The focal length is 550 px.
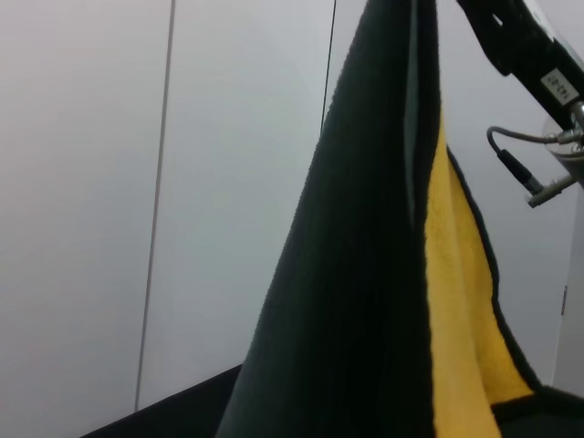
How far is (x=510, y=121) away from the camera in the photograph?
792 millimetres

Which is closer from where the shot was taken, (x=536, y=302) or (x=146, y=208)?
(x=146, y=208)

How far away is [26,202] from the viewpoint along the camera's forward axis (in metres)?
0.438

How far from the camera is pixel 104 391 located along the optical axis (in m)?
0.544

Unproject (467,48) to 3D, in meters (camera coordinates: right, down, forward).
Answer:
(0.257, -0.244, 0.793)

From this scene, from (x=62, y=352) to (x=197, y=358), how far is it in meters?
0.204

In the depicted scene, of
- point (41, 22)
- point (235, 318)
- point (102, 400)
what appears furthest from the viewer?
point (235, 318)

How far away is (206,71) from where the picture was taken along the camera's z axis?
1.964ft

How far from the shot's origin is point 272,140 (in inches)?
29.19

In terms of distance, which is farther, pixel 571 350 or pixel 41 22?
pixel 571 350

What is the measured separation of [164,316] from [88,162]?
20.0cm

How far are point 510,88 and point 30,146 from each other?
638mm

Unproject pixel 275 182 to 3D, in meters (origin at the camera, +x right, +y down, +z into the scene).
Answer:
(-0.015, -0.054, 0.762)

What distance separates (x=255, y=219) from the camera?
733 mm

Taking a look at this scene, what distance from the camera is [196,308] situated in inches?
25.66

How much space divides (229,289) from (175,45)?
1.002 feet

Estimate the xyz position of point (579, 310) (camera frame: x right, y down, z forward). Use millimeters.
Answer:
(421, 128, 804)

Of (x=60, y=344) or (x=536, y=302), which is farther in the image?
(x=536, y=302)

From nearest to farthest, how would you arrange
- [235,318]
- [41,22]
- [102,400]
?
[41,22]
[102,400]
[235,318]

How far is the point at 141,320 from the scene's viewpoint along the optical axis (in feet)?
1.884

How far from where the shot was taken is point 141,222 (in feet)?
1.810

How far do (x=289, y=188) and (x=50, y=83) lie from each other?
0.415 meters

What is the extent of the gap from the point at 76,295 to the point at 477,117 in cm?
59.0
